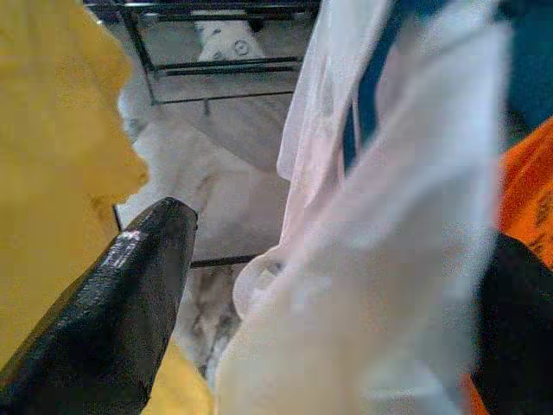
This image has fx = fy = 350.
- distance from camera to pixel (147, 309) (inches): 2.7
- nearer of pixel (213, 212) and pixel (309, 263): pixel (309, 263)
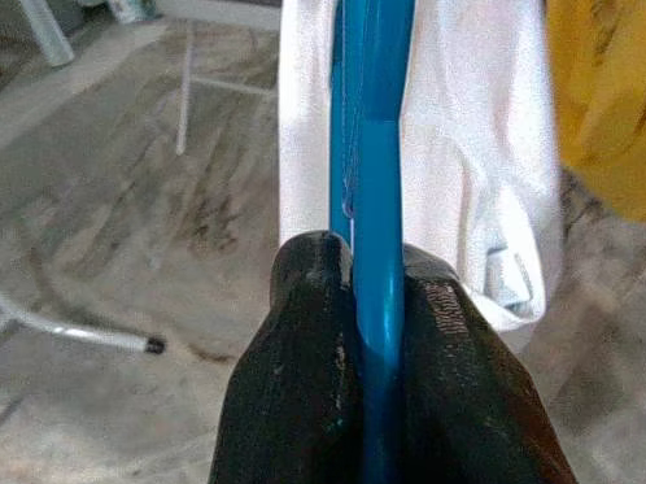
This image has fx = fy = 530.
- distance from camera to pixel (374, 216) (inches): 2.8
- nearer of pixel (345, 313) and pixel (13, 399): pixel (345, 313)
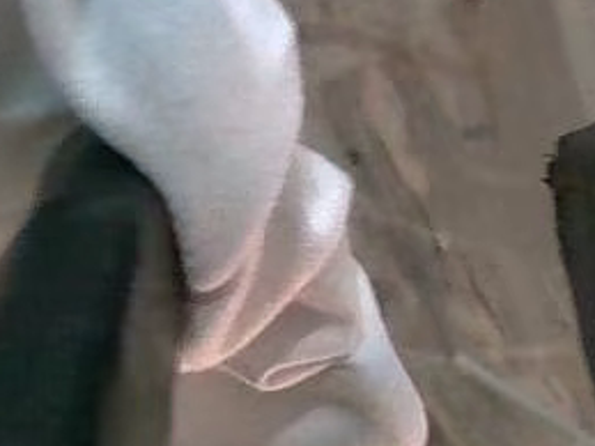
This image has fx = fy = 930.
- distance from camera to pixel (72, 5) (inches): 3.0
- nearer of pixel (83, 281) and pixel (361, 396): pixel (83, 281)
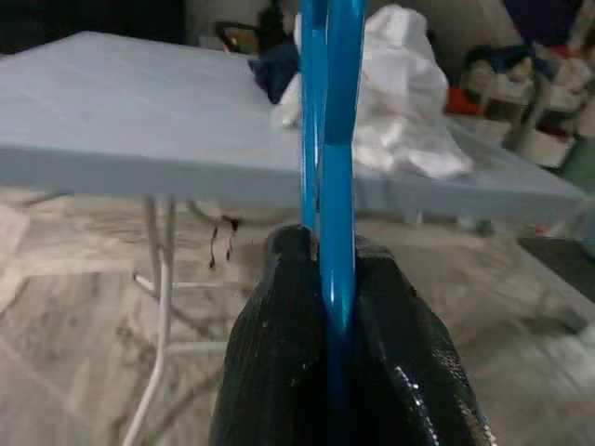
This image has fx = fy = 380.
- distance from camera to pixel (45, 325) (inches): 37.6
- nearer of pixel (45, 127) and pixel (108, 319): pixel (45, 127)
